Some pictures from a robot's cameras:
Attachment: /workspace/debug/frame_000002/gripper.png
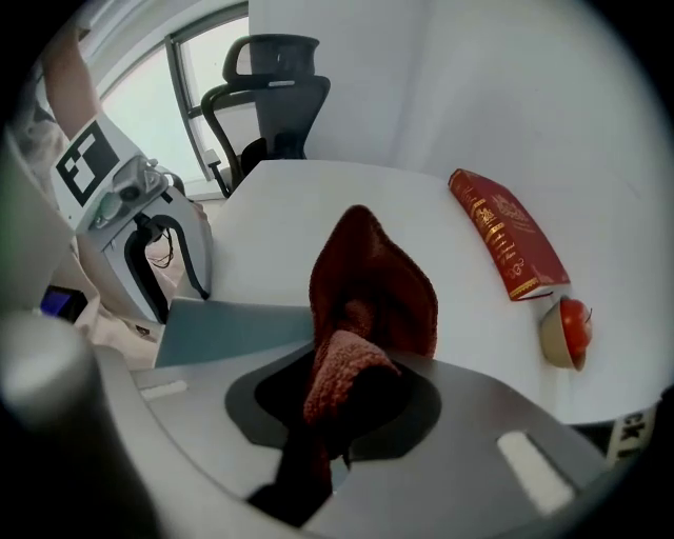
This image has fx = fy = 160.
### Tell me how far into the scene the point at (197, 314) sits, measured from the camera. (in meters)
It's 0.125m away.

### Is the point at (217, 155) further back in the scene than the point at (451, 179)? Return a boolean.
true

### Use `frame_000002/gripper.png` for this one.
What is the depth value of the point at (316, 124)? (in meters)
Roughly 0.942m.

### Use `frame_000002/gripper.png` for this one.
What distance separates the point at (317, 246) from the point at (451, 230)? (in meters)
Roughly 0.214m in a straight line.

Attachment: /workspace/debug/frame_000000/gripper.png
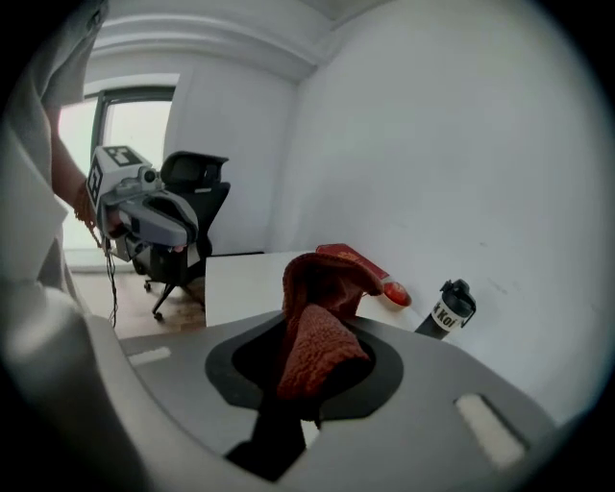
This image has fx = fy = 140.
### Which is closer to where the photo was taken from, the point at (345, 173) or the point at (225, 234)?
That would be the point at (345, 173).

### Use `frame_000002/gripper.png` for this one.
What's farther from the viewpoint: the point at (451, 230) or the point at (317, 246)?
I'd go with the point at (451, 230).

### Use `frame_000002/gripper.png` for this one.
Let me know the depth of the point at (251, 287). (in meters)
About 0.153m.

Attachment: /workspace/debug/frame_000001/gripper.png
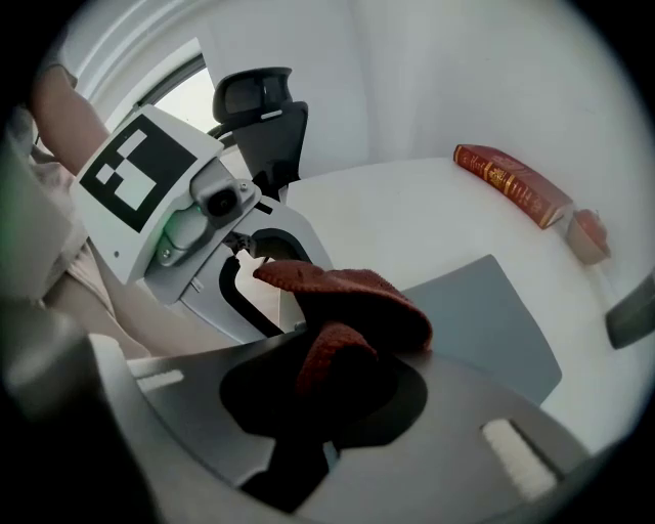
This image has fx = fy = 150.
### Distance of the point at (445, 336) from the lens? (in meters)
Depth: 0.100m.

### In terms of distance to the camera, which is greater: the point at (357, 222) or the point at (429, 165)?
The point at (429, 165) is the farther one.

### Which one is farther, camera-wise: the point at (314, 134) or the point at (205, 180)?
It would be the point at (314, 134).

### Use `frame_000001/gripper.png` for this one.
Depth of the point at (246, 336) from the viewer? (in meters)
The camera is 0.095m from the point at (246, 336).

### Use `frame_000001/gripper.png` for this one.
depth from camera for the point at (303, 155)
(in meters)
Its depth is about 1.123m.

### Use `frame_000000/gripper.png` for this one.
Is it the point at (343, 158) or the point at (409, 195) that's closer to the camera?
The point at (409, 195), it seems.

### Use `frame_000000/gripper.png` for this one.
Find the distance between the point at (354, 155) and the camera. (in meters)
Around 0.629m.

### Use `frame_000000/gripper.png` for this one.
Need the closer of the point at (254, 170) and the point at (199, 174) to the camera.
Going with the point at (199, 174).

